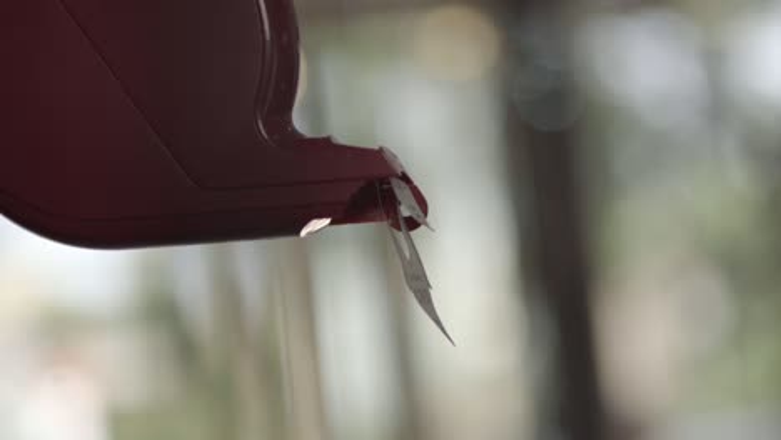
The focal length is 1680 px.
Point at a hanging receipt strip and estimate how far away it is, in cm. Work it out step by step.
Location: (411, 254)
Edges: (387, 149), (453, 344)
Apparent size = sqrt((453 - 387)^2 + (344 - 149)^2) = 206 px
Actual size: about 6.3 cm
Depth = focal length * actual size / apparent size = 1680 * 6.3 / 206 = 51.4 cm
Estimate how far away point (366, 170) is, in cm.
51.0
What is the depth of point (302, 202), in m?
0.507
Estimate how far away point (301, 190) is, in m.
0.505
